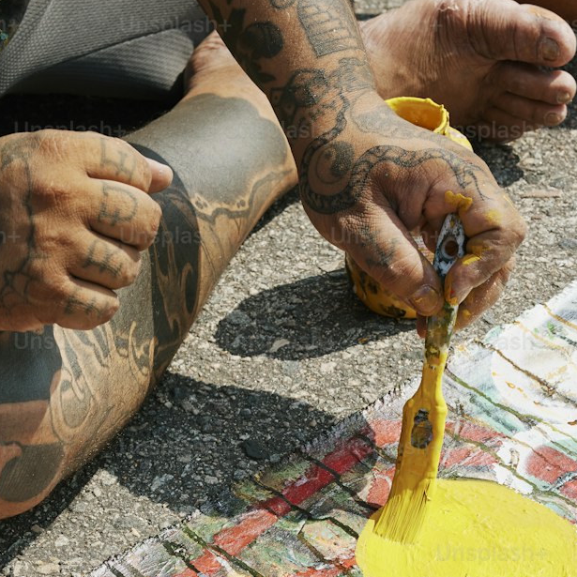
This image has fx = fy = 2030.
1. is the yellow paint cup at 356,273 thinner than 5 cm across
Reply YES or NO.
NO
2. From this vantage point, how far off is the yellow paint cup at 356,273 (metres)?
1.215 m
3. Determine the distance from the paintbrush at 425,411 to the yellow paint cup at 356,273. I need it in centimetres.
18.1 cm
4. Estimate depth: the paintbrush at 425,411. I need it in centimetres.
106.0 cm
